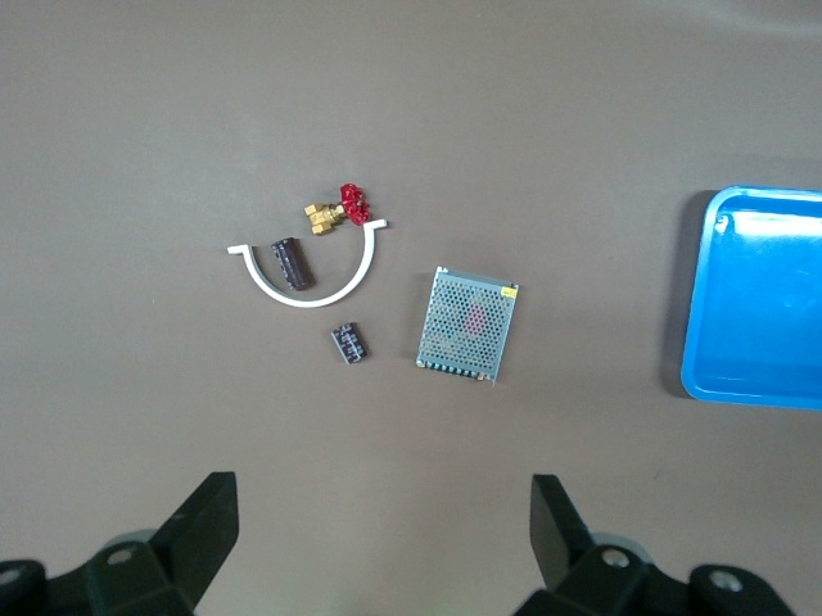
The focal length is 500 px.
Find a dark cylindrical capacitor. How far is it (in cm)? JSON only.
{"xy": [287, 249], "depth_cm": 60.8}
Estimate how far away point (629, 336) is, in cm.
63.9
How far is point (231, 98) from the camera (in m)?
0.61
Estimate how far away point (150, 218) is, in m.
0.63
